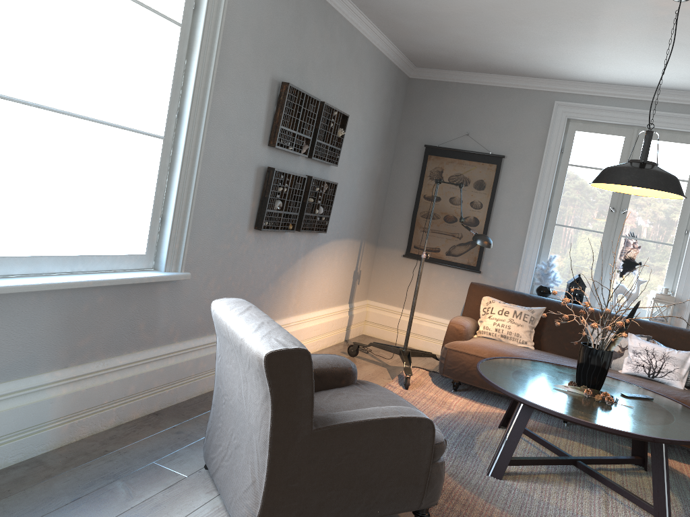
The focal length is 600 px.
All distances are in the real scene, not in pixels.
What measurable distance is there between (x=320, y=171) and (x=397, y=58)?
1.62m

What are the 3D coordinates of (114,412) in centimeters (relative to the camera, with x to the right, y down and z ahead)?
(-114, 79, 296)

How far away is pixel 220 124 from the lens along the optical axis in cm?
333

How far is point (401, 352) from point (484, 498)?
197 centimetres

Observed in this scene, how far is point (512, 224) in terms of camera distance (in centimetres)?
564

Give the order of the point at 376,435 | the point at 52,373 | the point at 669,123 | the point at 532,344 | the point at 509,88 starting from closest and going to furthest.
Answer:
1. the point at 376,435
2. the point at 52,373
3. the point at 532,344
4. the point at 669,123
5. the point at 509,88

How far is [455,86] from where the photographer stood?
5826 millimetres

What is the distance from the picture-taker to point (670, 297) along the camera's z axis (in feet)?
16.4

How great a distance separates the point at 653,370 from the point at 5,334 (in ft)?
13.5

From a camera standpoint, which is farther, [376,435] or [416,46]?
[416,46]

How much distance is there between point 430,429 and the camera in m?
2.34

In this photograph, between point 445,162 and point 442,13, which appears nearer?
point 442,13

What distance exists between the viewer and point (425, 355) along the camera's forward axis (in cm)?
502

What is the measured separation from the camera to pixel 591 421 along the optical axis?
2879 mm

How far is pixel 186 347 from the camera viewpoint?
3.43m

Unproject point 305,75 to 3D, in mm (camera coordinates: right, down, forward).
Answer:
(-270, -1226, 4093)

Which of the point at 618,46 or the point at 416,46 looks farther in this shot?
the point at 416,46

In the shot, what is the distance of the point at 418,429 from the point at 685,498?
2.09m

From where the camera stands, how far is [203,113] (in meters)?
3.14

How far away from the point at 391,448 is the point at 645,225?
157 inches

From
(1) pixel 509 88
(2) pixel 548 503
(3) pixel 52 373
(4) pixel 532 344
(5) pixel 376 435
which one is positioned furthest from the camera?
(1) pixel 509 88

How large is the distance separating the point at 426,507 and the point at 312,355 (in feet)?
2.92

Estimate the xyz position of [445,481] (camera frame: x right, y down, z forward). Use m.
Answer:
(0.51, 1.15, 3.03)
